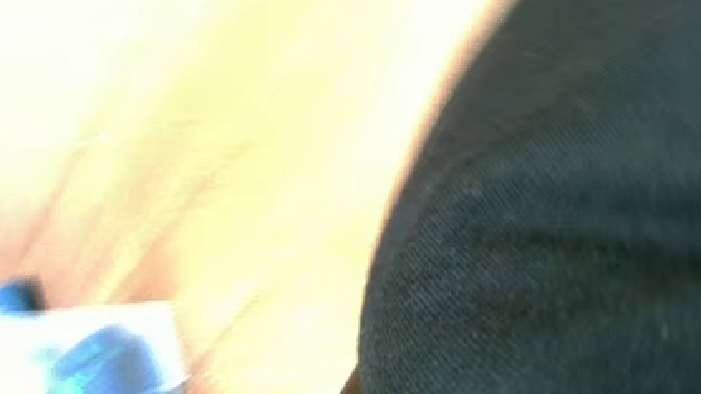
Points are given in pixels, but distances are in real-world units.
- Between the spot at 358,265 and the spot at 287,393, what's the distance?
- 10.9cm.
- Say the depth of the spot at 30,116.
- 54.7cm.
- Is the spot at 267,368 nearer than 60cm to the camera or not?
- Yes.
- How far apart are the spot at 289,374 and the spot at 381,9 in real space, point to point?
- 22.0cm.
- How far is it from the spot at 30,116 over to the spot at 267,368?
- 36.9cm.
- Which one's nearer, the spot at 381,9 or the spot at 287,393?
- The spot at 381,9.
- distance from camera to the spot at 358,265?
- 28.4cm.
- depth of the spot at 289,374
- 33.5cm.
